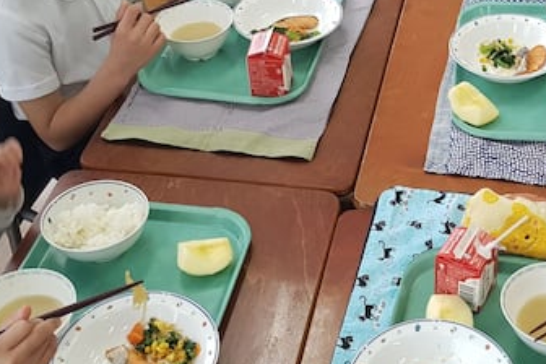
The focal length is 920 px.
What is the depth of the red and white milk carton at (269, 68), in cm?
149.2
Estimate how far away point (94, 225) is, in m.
1.28
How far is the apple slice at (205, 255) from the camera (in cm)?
122.7
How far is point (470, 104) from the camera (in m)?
1.46
